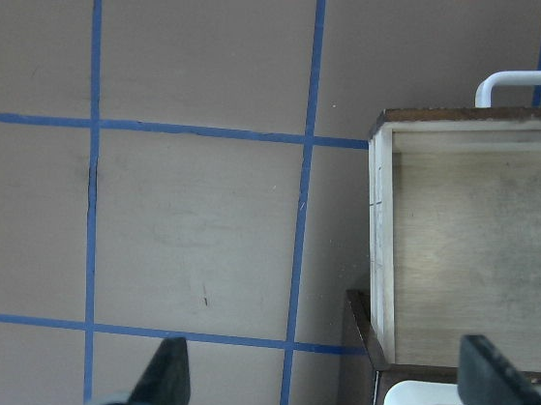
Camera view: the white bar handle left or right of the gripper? right
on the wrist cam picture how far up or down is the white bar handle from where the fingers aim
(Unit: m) up: 0.115
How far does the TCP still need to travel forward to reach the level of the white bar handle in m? 0.221
